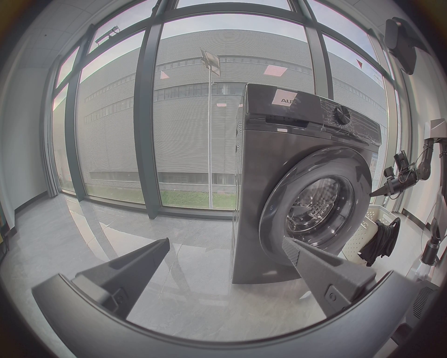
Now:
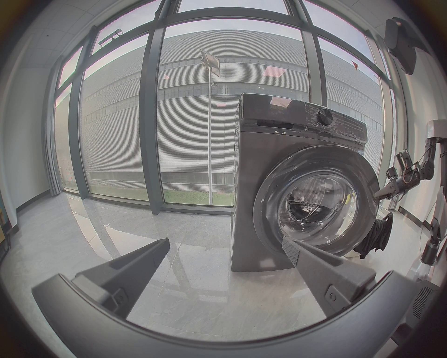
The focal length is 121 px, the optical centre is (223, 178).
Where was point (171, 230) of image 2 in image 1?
[169, 235]
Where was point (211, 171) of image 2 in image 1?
[212, 172]
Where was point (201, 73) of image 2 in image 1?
[200, 73]
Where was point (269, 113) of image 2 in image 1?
[280, 107]
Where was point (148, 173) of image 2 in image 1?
[144, 175]
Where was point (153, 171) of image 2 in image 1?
[149, 173]
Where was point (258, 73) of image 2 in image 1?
[259, 73]
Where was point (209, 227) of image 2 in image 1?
[209, 232]
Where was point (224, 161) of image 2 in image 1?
[225, 162]
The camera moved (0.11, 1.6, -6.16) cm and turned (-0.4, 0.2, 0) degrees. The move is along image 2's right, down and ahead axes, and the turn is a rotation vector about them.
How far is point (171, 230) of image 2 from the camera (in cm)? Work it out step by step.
Same point in image 1: (169, 235)
Lens distortion: too large to triangulate
Estimated depth ≈ 89.7 cm
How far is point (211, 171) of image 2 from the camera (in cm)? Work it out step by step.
Same point in image 1: (212, 172)
Lens distortion: small
Without the rotation = (212, 172) rotated by (0.4, -0.2, 0) degrees = (212, 171)
Disparity in x = 212 - 211 = 1 px, too small to triangulate
Estimated depth ≈ 108.0 cm
